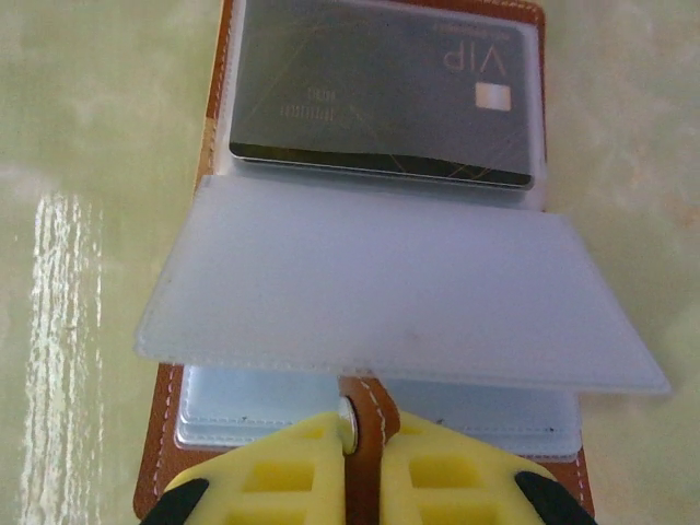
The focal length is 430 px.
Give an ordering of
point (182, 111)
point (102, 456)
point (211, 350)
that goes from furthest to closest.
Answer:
point (182, 111), point (102, 456), point (211, 350)

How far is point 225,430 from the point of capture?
3.39 inches

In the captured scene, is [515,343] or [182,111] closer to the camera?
[515,343]

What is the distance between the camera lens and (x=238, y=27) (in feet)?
0.40

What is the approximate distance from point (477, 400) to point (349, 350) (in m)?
0.04

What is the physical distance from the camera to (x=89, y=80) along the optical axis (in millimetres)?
125

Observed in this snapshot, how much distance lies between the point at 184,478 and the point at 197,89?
0.359 ft

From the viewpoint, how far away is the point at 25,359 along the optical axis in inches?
4.03

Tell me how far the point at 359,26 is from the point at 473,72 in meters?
0.04

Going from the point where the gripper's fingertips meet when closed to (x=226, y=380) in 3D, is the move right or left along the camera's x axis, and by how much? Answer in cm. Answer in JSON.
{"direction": "left", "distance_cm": 2.8}

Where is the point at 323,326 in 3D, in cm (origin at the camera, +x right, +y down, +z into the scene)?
(-0.5, 1.1, 7.8)

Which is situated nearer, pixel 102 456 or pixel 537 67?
pixel 102 456

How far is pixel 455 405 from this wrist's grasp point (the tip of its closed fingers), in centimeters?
2.2

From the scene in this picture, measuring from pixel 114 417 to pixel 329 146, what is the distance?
0.09m

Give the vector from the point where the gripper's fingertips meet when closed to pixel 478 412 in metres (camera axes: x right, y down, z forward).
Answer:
(0.026, -0.003, 0.003)

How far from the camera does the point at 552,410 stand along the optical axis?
0.327 ft

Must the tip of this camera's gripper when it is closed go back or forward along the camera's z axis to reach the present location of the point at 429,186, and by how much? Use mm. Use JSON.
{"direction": "forward", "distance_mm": 26}

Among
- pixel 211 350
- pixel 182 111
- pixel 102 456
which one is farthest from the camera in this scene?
pixel 182 111

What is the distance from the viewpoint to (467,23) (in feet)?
0.44

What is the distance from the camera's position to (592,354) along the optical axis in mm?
81

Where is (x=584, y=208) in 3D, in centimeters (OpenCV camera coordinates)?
(7.6, -1.8, 13.8)

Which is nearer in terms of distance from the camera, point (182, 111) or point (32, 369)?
point (32, 369)

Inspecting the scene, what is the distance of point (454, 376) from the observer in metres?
0.07

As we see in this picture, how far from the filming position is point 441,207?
112 millimetres

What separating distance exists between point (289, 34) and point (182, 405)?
104 mm

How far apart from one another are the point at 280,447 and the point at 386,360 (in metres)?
0.02

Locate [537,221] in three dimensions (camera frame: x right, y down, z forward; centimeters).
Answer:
(4.9, -1.1, 11.3)
